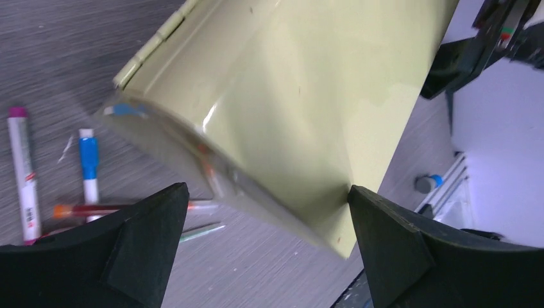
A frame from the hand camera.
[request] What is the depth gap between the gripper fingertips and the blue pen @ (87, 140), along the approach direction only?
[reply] Approx. 7.1 centimetres.
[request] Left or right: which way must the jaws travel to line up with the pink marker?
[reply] Left.
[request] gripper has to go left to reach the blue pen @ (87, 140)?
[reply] Yes.
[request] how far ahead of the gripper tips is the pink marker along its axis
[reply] Approx. 6.4 centimetres.
